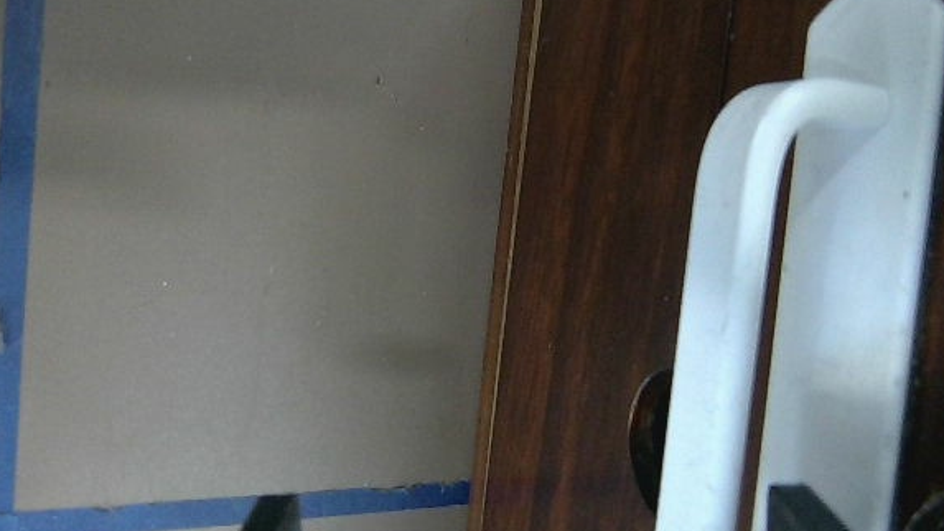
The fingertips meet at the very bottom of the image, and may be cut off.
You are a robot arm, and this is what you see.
How far to the side of the end effector does the white handle at pixel (860, 117) lie in cm?
It comes to 5.7 cm right.
Robot, how far up or down in your own frame do you need to shift to line up with the white handle at pixel (860, 117) in cm?
Target offset 8.0 cm up.
Give the depth of the white handle at pixel (860, 117) relative to the camera. I need it in cm.
13.5 cm from the camera.
